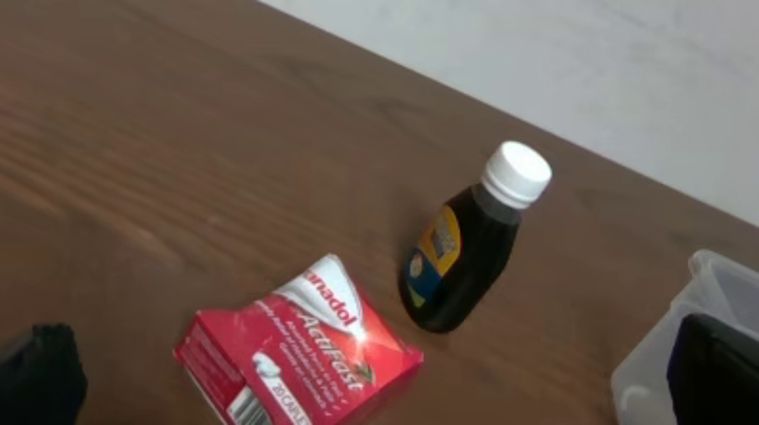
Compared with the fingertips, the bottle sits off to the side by 52 millimetres right.
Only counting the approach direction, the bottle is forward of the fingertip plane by 191 millimetres.
